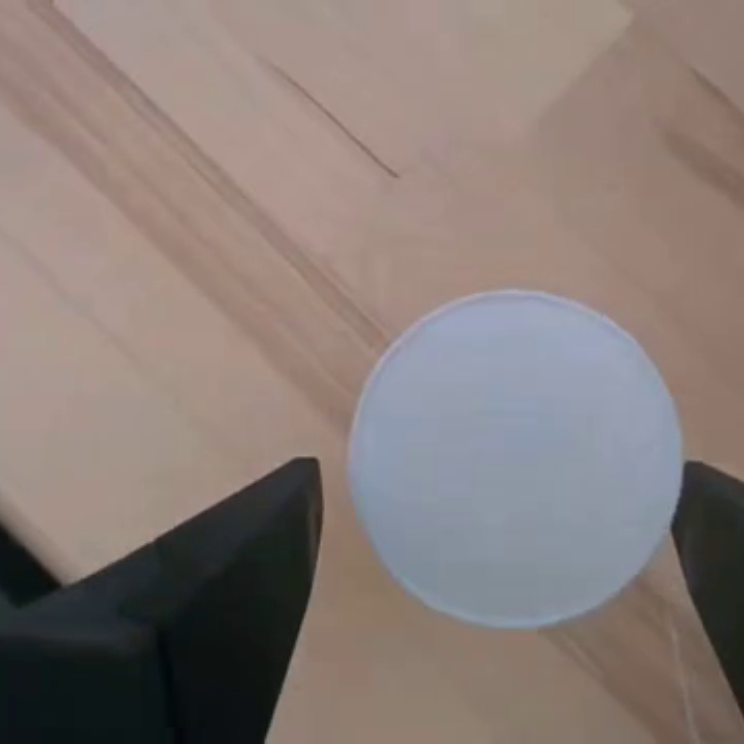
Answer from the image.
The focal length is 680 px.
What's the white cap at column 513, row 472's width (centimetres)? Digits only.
4.7

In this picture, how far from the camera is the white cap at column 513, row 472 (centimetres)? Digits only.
9.5

